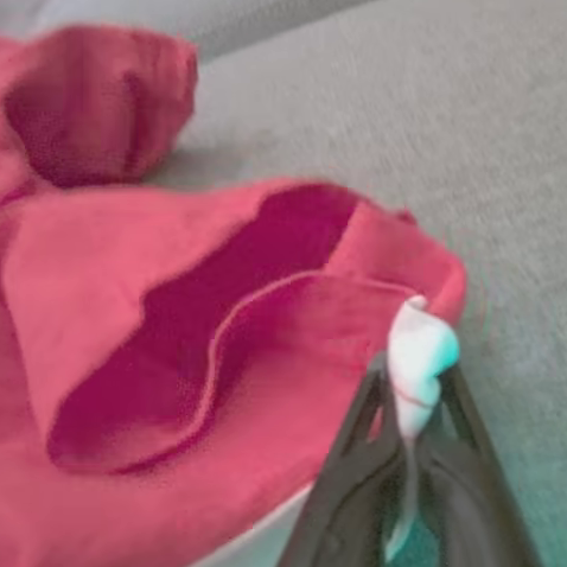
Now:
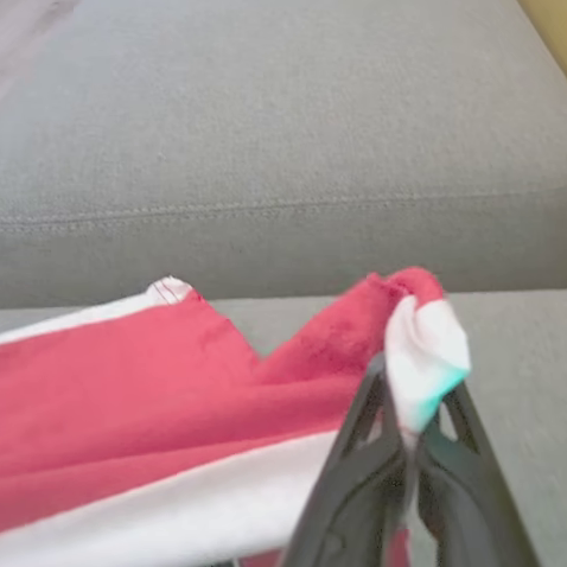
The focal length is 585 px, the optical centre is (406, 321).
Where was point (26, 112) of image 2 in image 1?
[53, 17]
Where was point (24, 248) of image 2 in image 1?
hidden
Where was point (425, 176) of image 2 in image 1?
out of view
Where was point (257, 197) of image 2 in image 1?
out of view
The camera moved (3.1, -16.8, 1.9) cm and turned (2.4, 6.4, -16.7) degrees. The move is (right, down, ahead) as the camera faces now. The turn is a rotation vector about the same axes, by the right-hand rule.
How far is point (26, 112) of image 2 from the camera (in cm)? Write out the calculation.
Same point in image 1: (53, 17)
Lens distortion: too large to triangulate
Depth ~ 47.8 cm
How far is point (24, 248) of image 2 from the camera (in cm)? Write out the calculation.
Same point in image 1: hidden, so can't triangulate
Depth ~ 42.0 cm
